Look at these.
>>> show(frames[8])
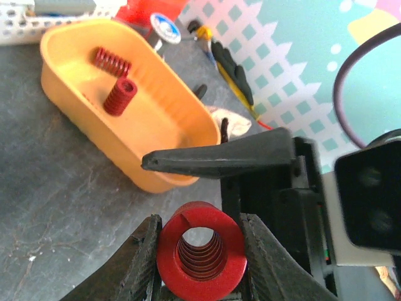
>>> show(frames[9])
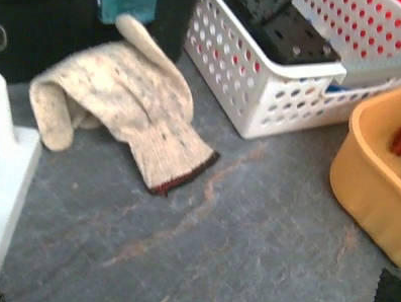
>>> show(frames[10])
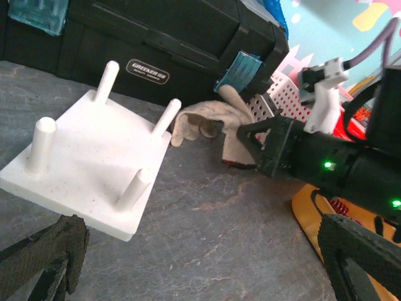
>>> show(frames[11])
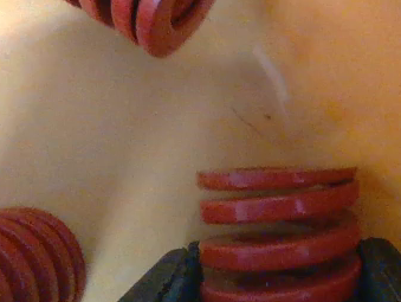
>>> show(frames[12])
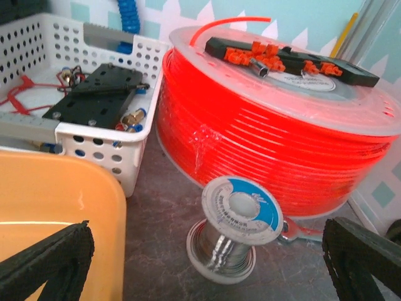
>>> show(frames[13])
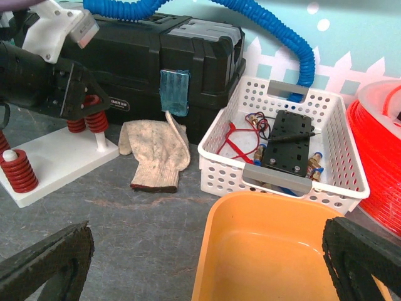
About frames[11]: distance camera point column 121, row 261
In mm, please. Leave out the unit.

104

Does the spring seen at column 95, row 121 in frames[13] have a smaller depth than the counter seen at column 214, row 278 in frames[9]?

No.

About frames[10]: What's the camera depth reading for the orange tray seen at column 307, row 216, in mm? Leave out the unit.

373

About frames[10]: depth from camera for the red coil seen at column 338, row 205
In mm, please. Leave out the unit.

442

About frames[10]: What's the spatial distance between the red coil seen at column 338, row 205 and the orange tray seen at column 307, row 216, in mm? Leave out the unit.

111

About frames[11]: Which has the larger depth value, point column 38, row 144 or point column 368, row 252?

point column 38, row 144

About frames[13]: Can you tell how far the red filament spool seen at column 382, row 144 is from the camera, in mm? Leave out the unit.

312

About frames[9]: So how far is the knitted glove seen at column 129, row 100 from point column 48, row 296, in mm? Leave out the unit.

146

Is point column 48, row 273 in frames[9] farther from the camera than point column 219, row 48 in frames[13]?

No.

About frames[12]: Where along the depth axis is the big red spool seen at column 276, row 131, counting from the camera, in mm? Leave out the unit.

206

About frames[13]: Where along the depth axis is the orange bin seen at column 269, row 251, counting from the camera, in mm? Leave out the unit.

291

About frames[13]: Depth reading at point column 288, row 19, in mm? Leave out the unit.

460

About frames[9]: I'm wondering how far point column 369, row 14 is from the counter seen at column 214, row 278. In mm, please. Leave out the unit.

335

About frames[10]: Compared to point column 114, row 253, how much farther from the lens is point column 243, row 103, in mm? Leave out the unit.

148

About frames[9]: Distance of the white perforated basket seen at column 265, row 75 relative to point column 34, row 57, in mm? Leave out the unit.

185

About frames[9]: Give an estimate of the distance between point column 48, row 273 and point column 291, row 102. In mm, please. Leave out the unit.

220

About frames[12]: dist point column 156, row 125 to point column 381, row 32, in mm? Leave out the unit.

399

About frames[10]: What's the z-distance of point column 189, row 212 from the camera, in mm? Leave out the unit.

291

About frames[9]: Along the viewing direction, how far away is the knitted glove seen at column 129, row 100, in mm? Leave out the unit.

296

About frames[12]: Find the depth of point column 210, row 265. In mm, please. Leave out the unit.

196

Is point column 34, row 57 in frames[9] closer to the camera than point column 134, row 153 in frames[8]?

No.

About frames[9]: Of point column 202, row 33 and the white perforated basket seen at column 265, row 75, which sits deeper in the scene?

point column 202, row 33

